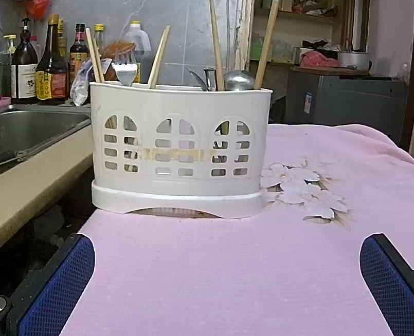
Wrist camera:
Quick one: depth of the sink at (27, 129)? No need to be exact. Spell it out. thirty inches
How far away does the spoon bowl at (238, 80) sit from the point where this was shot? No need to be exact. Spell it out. thirteen inches
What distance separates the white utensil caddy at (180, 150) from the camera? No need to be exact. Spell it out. twelve inches
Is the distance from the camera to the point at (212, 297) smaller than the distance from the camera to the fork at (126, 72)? yes
